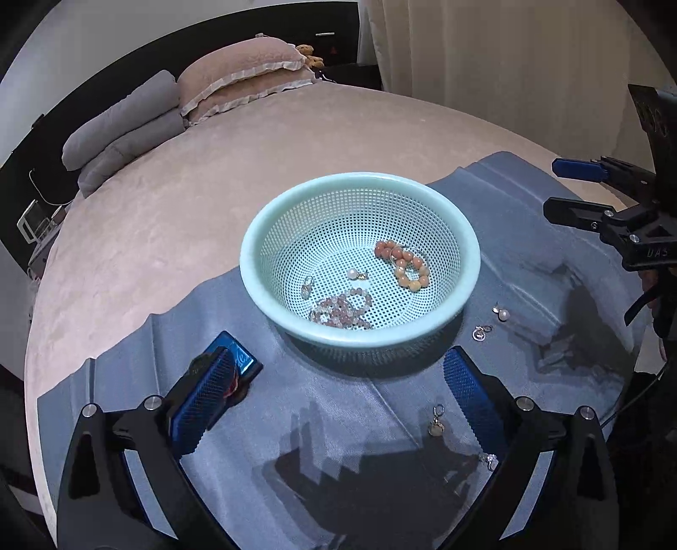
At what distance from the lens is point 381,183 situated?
0.280 metres

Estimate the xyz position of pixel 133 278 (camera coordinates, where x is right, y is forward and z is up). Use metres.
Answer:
(-0.327, 0.323, -0.004)

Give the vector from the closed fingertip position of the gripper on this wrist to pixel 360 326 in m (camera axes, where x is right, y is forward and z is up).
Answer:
(0.022, 0.113, -0.013)

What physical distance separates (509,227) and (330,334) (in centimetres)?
30.8

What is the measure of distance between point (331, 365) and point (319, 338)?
7.9 cm

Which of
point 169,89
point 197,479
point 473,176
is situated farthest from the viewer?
point 169,89

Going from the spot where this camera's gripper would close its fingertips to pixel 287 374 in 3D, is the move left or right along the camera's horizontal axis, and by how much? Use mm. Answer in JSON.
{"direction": "left", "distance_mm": 45}

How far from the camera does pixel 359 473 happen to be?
0.164m

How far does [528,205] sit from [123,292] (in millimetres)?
666

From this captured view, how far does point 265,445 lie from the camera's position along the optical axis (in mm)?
184

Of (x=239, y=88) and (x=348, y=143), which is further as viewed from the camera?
(x=239, y=88)

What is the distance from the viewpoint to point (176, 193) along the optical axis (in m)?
0.470

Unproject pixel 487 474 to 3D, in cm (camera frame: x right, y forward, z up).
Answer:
(12.6, 14.4, -16.7)

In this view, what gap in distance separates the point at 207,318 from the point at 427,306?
0.771 feet

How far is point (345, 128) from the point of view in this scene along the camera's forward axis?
0.561 m

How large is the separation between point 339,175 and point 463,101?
1.249 meters

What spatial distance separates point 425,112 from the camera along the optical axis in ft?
2.091

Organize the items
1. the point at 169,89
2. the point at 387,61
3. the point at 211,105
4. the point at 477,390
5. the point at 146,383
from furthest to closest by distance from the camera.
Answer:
1. the point at 387,61
2. the point at 211,105
3. the point at 169,89
4. the point at 146,383
5. the point at 477,390

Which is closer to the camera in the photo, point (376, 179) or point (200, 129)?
point (376, 179)

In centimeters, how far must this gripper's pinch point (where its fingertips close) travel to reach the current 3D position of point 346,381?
10.4

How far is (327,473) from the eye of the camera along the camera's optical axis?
0.166m

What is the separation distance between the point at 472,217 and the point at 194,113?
122.9 centimetres

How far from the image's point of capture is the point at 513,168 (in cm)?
39.9

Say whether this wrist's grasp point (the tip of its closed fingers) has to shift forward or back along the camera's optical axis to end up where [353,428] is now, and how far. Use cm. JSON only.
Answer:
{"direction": "forward", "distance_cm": 5.9}

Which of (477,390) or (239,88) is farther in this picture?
(239,88)

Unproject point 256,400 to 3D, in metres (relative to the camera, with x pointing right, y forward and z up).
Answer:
(-0.074, 0.210, -0.113)

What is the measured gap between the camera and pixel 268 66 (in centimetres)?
90.3
